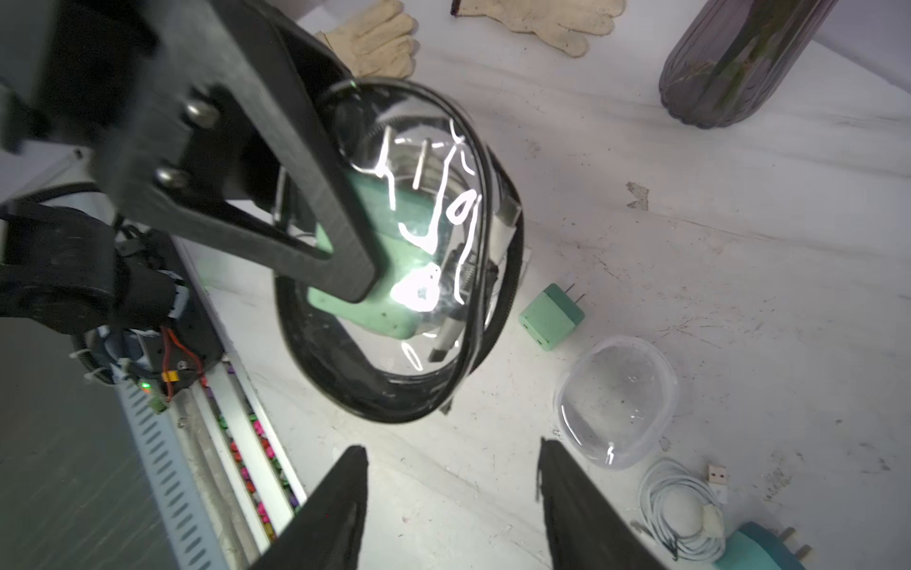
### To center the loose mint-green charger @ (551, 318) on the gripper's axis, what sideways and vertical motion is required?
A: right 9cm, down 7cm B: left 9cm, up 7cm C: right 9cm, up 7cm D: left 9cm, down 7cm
A

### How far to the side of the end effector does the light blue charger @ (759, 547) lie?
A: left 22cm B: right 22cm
B

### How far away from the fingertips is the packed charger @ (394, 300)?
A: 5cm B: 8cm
A

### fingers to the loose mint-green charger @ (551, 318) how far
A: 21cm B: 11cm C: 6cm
A

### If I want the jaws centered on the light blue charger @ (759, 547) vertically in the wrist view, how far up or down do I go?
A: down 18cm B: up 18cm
A

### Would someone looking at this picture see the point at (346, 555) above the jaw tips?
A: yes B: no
B

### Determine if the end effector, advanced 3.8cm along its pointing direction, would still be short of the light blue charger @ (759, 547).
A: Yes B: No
A

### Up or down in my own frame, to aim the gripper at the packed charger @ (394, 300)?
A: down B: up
B

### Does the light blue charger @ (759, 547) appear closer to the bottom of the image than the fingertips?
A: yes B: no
A

